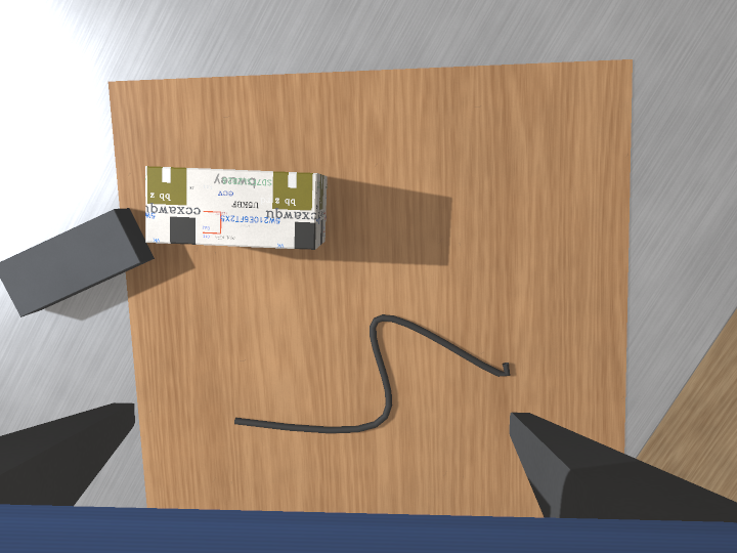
Depth to the block at (75, 261), please. Answer in centimeters.
35.8
Depth to the box at (235, 207), please. Answer in centimeters.
31.6
Depth to the surface at (608, 347), please. Answer in centimeters.
38.2
Depth to the surface at (100, 33), please. Answer in centimeters.
36.4
Depth to the surface at (226, 454), please. Answer in centimeters.
39.7
Depth to the surface at (82, 109), please. Answer in centimeters.
37.0
